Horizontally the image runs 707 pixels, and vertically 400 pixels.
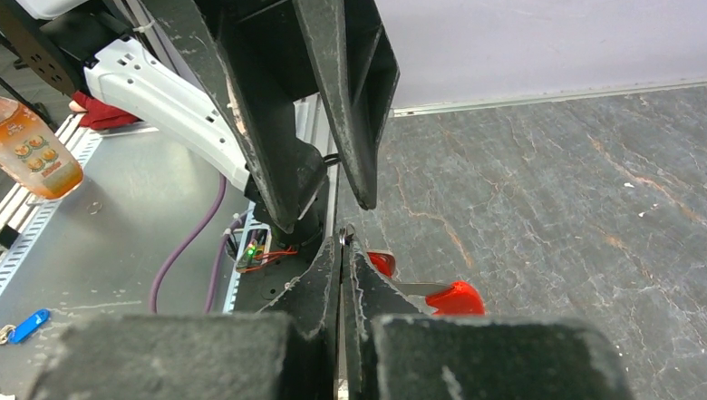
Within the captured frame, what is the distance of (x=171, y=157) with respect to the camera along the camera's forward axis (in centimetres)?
66.7

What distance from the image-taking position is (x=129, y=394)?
1.17 inches

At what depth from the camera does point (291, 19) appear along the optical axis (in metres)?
0.166

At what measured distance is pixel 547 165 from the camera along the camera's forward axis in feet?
1.776

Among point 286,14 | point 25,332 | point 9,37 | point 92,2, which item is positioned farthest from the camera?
point 25,332

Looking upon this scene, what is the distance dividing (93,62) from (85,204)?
331 mm

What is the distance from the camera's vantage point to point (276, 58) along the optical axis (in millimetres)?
180

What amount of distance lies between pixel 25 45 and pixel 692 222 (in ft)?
2.385

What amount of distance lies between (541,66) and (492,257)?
0.391 metres

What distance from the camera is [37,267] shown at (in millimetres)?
552

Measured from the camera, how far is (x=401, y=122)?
2.115ft

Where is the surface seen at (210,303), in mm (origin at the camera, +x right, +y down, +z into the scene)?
(-174, 126, 473)

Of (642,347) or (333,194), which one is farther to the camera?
(333,194)

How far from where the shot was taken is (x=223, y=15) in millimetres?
153

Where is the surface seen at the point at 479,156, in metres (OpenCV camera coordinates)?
(0.182, -0.063, 0.572)

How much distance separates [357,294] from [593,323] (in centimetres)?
40.9

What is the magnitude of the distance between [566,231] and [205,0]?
18.32 inches

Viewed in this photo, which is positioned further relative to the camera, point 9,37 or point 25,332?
point 25,332

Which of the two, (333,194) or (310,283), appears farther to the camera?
(333,194)

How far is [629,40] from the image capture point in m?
0.628

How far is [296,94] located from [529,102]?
543mm

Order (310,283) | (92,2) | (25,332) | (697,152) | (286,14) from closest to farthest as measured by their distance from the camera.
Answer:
(310,283) → (286,14) → (92,2) → (25,332) → (697,152)

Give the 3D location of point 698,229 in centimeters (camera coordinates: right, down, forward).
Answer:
(39.4, 3.3, 45.0)
